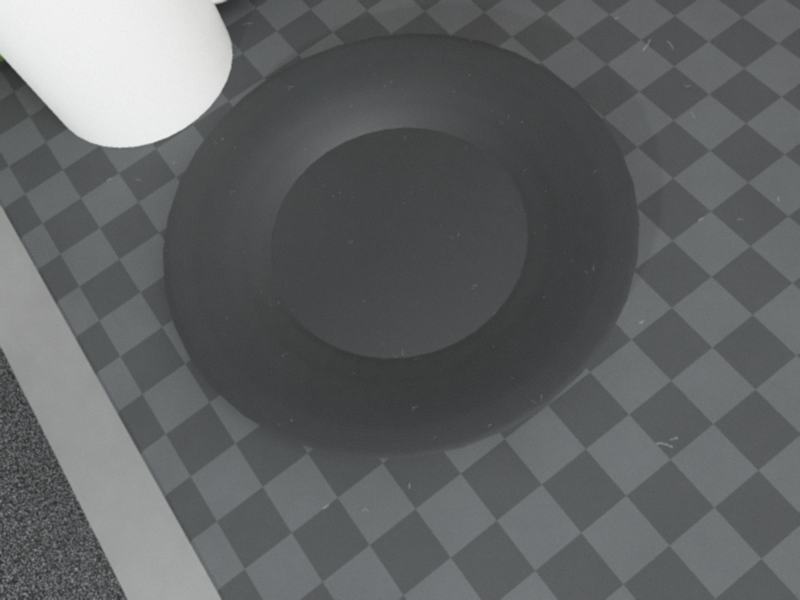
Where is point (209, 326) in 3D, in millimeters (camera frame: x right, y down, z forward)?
(-72, 10, 268)

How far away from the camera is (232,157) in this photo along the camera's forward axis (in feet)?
0.980

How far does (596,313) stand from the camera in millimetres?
249

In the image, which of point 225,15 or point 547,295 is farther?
point 225,15

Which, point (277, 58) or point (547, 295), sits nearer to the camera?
point (547, 295)

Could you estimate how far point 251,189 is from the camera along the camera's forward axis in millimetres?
296

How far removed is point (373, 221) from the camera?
11.38 inches

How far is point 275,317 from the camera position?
275mm

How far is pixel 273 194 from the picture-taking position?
0.298 m

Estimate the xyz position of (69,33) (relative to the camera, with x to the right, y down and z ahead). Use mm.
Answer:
(-122, -99, 262)

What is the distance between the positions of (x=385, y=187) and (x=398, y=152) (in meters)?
0.018

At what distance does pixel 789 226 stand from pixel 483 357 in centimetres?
12.8

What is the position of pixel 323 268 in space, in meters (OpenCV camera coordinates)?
(-0.031, -0.013, 0.284)

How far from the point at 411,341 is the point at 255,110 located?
12.4 cm

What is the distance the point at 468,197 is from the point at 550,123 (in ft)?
0.145

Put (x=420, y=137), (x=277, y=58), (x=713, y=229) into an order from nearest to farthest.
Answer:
(x=713, y=229)
(x=420, y=137)
(x=277, y=58)

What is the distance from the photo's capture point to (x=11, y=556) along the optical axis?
83.3 cm

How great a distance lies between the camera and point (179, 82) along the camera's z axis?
12.06 inches

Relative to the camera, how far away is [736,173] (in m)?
0.281

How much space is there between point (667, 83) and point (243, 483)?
0.237 m

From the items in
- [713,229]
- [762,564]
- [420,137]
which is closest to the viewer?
[762,564]

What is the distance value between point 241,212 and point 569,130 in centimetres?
13.7
